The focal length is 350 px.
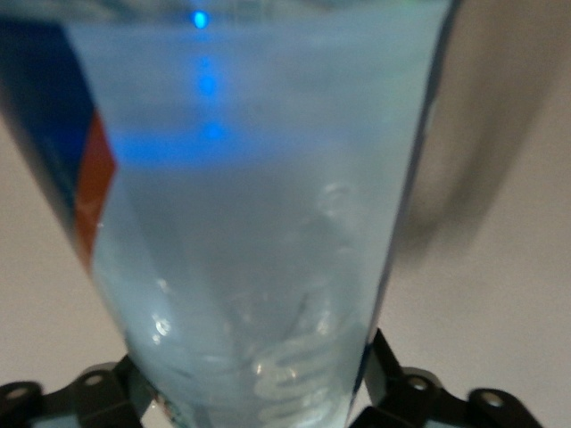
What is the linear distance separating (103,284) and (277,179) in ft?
0.32

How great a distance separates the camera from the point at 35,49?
8.9 centimetres

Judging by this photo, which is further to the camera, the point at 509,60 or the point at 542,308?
the point at 542,308

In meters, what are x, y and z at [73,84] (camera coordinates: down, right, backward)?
(-0.036, -0.058, -0.092)

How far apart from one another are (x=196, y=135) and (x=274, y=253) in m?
0.04

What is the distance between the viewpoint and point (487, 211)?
0.425 feet

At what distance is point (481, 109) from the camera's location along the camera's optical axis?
0.10 metres

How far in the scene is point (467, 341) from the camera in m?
0.18

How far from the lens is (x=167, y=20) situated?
0.269ft

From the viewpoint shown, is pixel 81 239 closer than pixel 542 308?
Yes

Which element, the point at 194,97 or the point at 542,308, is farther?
the point at 542,308

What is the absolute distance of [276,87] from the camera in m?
0.09

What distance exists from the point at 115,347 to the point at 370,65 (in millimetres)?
196

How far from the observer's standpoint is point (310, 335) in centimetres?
10.8

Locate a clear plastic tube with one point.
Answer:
[241, 223]

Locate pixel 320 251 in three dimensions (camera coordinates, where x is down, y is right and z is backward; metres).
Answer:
(0.011, 0.011, -0.118)

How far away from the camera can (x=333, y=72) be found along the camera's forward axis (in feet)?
0.30

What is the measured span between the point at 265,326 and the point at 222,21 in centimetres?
8.1
